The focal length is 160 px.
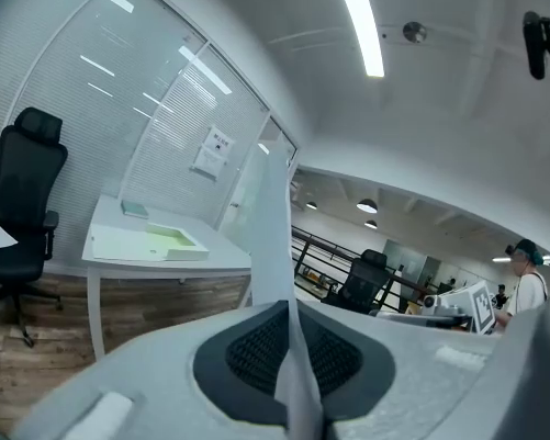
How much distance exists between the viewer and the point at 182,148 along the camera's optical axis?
142.6 centimetres

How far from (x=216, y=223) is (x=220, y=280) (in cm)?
85.6

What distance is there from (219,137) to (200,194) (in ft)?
2.131

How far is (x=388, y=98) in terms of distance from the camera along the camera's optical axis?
206.6cm

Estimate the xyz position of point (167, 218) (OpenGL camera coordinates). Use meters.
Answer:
(-0.910, 0.009, -1.292)

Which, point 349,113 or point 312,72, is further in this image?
point 349,113

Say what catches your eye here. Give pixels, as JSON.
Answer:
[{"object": "sheet", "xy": [273, 221]}]

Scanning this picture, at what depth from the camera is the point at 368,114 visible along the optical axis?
234.0cm

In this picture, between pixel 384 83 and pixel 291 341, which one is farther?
pixel 384 83

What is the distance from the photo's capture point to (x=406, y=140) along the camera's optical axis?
1911mm

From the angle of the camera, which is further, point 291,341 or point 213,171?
point 213,171

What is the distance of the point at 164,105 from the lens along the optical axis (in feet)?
3.742

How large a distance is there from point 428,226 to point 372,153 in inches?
161.61

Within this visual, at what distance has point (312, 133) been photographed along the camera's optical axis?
114.06 inches

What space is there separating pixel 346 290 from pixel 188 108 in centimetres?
267.0

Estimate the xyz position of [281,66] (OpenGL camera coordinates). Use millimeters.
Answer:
(42, 2160, -1831)

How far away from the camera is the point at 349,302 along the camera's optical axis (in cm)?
180.9

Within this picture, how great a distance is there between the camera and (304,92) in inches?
92.35
